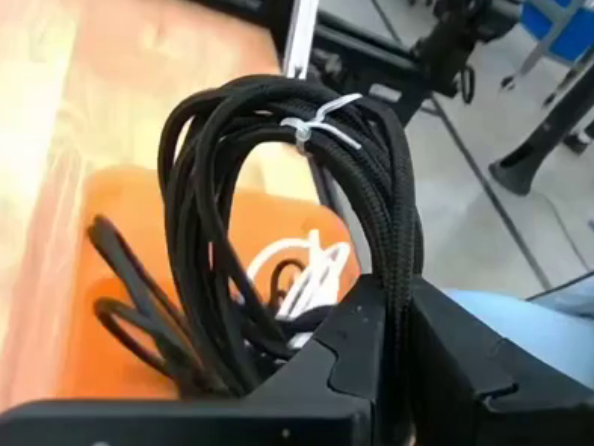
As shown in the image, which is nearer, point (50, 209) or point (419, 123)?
point (50, 209)

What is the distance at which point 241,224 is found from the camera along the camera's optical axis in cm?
24.7

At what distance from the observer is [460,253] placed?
192.4cm

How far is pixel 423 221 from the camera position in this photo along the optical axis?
1.97 meters

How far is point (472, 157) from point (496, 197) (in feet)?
0.96

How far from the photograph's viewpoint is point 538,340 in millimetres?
715

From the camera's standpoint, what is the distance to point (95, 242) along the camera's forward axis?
199 mm

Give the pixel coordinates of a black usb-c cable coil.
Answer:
(292, 198)

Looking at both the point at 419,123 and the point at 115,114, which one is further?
the point at 419,123

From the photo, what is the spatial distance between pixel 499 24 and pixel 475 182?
75.95 inches

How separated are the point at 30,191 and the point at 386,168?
235 mm

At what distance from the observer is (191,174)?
12.3 cm

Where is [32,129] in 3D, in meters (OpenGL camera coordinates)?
(-0.158, 0.057, -0.308)

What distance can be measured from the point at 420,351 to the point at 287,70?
44.4cm

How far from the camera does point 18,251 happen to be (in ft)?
0.82

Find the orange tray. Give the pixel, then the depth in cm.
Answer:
(89, 365), 22.7 cm

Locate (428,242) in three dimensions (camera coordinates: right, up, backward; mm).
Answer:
(518, -77, -1884)

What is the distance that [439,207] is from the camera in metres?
2.09

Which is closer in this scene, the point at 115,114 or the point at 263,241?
the point at 263,241
